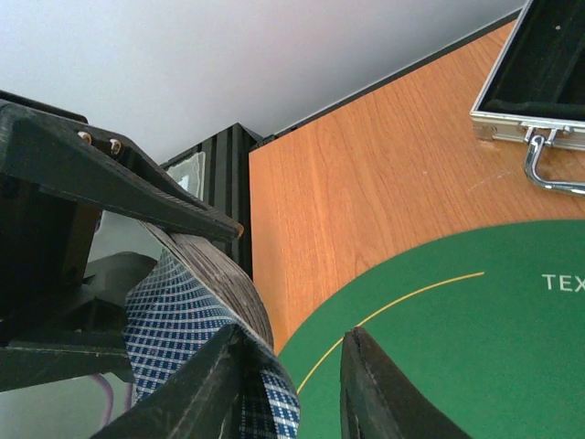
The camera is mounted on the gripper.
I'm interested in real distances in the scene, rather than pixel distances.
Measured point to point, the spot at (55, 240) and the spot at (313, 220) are 0.258 meters apart.
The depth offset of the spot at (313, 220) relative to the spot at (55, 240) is 0.229 meters.
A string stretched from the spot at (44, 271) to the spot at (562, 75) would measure 0.376 meters.
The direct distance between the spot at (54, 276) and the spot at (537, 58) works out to 0.396 meters.
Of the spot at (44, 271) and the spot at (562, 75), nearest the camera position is the spot at (44, 271).
